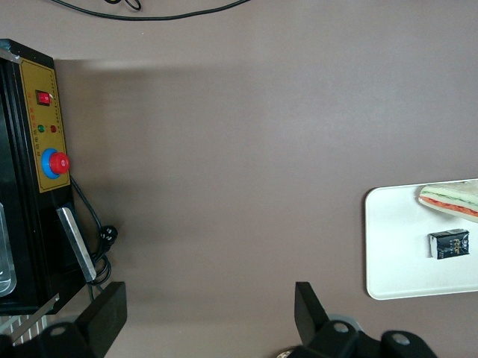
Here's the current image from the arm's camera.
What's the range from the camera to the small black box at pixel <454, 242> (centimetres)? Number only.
58.0
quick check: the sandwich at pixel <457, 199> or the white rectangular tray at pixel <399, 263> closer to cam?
sandwich
